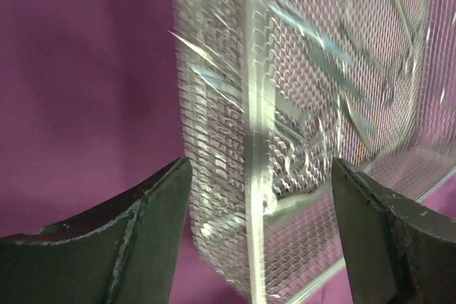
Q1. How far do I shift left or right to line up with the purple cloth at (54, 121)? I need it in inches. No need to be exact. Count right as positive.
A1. -4

